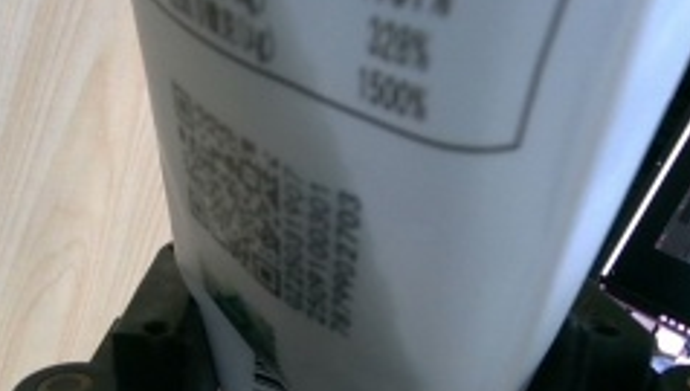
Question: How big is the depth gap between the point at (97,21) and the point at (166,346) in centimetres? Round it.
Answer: 14 centimeters.

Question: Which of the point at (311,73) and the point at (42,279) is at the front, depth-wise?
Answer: The point at (311,73).

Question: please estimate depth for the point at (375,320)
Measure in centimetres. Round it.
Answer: 6 centimeters.

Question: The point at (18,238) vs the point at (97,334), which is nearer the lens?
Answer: The point at (18,238).

